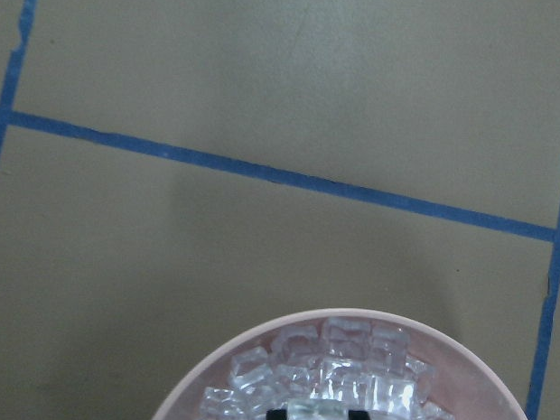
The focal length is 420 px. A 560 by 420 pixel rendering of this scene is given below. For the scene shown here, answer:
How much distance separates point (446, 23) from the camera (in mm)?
309

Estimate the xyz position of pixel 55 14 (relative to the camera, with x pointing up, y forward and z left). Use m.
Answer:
(0.137, 0.293, 0.158)

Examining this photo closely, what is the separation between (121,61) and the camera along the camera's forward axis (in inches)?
11.58

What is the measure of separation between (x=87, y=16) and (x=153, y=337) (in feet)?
0.75

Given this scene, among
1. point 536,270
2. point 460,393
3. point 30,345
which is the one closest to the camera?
point 460,393

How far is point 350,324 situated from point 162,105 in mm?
194

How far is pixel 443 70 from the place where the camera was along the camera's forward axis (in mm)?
307

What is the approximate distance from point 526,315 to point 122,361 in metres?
0.29

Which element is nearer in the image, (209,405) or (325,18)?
(209,405)

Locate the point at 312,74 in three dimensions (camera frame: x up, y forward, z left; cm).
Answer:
(9.8, 30.1, -2.4)

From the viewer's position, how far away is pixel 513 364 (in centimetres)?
29.9

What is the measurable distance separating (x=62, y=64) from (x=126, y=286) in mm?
161

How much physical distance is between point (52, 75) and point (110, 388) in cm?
22.0

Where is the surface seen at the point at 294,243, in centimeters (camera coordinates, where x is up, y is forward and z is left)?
(-2.4, 29.5, -1.1)

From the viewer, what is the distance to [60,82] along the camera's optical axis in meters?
0.29

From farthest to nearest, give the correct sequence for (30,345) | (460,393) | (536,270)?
(536,270) > (30,345) > (460,393)

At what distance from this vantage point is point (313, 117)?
0.984ft

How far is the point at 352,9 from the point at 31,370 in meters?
0.34

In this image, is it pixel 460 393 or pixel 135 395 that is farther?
pixel 135 395

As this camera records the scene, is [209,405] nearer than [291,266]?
Yes

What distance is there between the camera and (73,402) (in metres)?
0.28

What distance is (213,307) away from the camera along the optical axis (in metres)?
0.29

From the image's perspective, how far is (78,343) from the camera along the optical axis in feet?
0.93
